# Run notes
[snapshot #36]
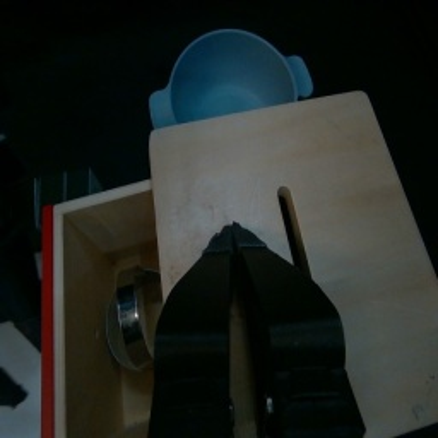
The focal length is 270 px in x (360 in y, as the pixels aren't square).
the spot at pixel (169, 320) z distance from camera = 75 mm
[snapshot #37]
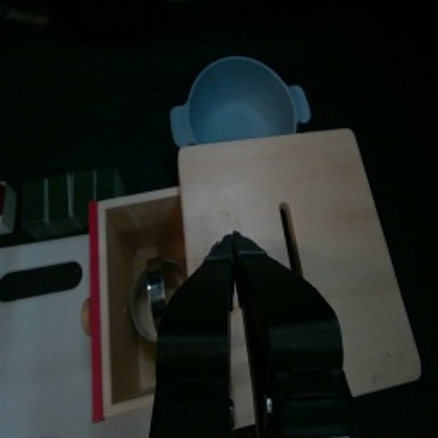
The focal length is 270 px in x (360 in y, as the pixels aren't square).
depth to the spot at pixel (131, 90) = 355 mm
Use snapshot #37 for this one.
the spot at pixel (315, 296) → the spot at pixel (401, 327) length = 137 mm
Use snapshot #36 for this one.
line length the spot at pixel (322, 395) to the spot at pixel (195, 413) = 32 mm
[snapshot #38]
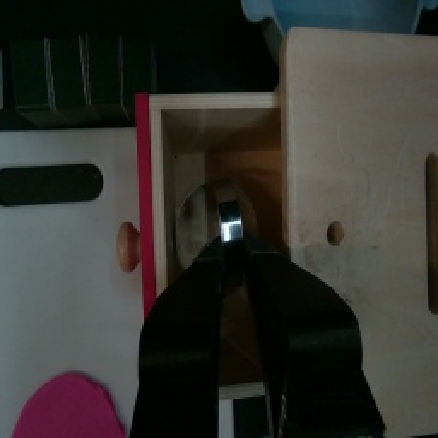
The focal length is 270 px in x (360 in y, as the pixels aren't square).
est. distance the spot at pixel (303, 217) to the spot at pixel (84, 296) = 178 mm
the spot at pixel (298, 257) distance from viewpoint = 119 mm
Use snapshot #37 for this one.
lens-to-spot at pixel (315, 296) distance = 82 mm
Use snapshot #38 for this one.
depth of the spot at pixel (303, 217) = 119 mm
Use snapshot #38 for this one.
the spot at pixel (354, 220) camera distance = 123 mm
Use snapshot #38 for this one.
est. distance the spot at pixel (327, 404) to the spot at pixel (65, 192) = 213 mm
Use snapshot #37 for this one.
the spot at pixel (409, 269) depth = 319 mm
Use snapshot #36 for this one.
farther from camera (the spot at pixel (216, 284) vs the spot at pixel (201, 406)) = The spot at pixel (216, 284)
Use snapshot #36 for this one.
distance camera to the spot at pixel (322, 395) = 67 mm
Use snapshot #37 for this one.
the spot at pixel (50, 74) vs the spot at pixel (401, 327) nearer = The spot at pixel (401, 327)
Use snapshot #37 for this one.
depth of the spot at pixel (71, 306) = 271 mm
